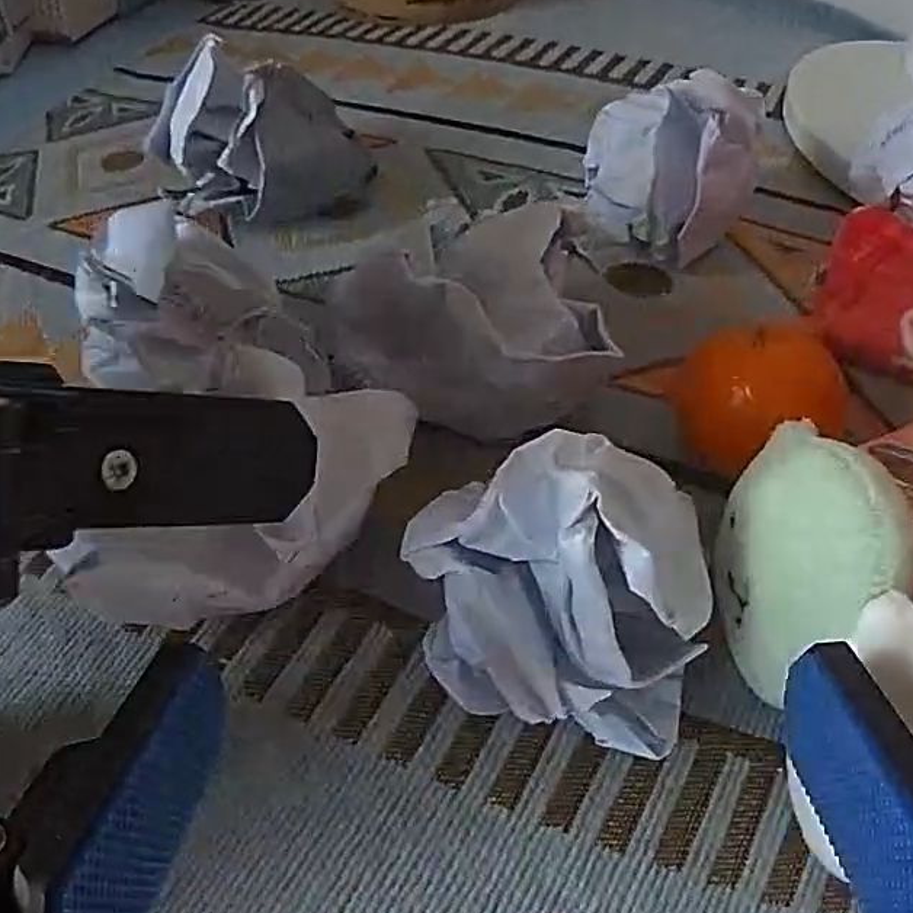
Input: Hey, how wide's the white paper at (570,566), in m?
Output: About 0.052 metres, judging by the image.
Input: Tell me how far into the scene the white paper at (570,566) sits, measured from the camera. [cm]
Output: The camera is 13.6 centimetres from the white paper at (570,566).
